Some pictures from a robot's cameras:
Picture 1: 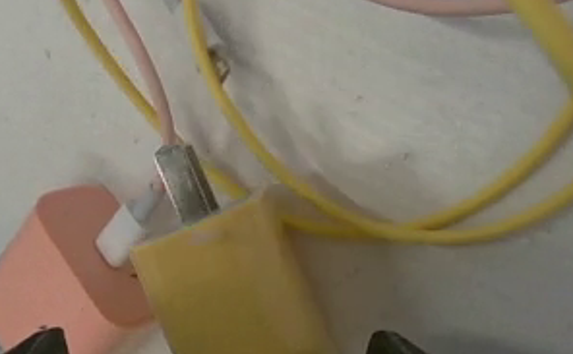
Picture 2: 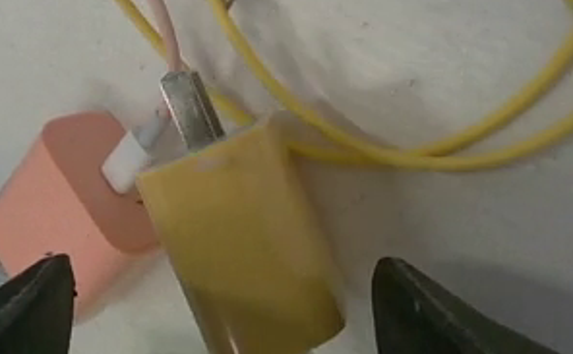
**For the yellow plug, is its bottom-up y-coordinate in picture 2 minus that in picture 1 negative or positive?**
positive

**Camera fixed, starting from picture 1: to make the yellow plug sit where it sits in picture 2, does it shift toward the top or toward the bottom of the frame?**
toward the top

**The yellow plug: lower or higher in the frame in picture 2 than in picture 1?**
higher

